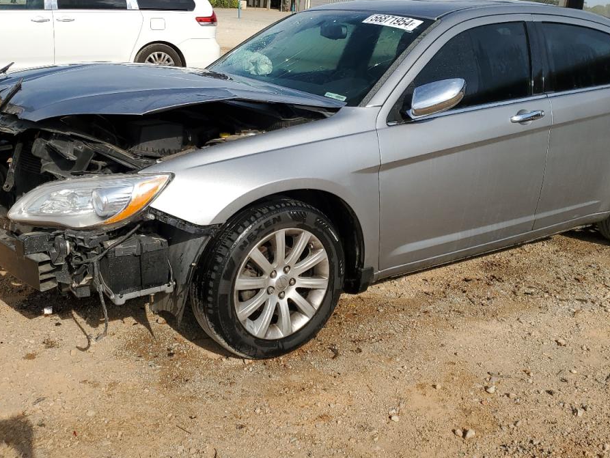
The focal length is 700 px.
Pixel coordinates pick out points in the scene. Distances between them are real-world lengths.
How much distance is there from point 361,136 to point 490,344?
1.36 meters

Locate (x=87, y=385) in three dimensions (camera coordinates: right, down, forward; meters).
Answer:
(-1.00, 0.72, 3.23)

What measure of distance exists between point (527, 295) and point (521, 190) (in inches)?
28.5

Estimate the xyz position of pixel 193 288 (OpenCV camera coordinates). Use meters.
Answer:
(-0.52, 0.28, 3.29)

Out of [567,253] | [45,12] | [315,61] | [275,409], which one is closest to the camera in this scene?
[275,409]

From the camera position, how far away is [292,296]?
3.49m

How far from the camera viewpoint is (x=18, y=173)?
3650 mm

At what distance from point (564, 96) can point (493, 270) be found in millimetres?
1272

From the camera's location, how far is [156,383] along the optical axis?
130 inches

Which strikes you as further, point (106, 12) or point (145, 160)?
point (106, 12)

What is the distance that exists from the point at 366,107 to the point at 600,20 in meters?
2.24

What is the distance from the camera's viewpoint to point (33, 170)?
3621 millimetres

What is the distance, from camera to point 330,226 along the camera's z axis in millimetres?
3517

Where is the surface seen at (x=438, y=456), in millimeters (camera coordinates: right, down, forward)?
(546, 933, 2896)

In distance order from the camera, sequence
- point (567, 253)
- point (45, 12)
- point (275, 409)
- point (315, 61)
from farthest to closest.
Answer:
1. point (45, 12)
2. point (567, 253)
3. point (315, 61)
4. point (275, 409)

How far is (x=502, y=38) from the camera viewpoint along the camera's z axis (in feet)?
13.6

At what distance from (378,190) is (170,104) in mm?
1137

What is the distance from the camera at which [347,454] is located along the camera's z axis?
2884mm

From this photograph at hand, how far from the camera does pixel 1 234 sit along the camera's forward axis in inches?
129

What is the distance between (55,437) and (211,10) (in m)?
9.57

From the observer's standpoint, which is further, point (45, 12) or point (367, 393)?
point (45, 12)

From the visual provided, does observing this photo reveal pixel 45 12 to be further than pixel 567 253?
Yes

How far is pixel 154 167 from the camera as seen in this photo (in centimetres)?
310
